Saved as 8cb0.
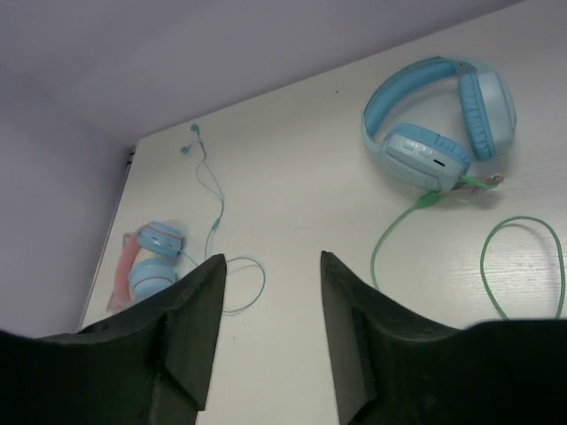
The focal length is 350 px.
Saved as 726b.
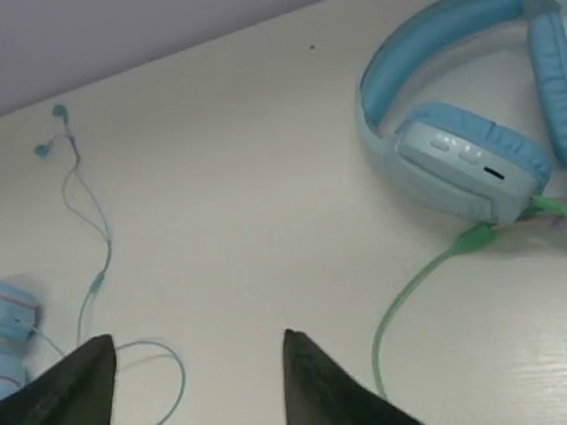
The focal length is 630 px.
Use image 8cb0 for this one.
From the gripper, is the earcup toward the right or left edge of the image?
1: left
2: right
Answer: 2
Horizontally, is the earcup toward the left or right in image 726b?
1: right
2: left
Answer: 1
